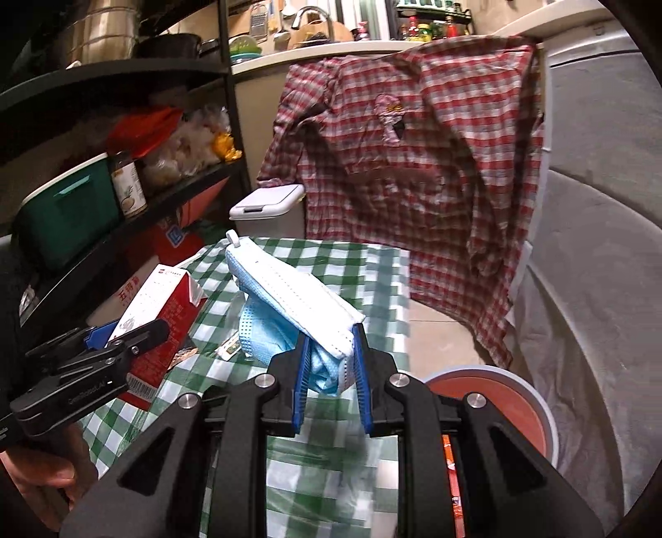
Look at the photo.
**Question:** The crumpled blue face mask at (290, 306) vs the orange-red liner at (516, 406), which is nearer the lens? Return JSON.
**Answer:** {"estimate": "crumpled blue face mask"}

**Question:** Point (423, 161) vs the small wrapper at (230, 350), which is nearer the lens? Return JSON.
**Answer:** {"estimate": "small wrapper at (230, 350)"}

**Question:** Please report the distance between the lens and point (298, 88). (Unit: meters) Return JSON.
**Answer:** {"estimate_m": 0.637}

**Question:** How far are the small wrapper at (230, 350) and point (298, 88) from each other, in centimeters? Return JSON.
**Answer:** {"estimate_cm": 74.9}

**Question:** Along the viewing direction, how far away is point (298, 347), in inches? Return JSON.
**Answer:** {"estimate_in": 3.9}

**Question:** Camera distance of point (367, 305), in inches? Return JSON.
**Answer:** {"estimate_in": 14.8}

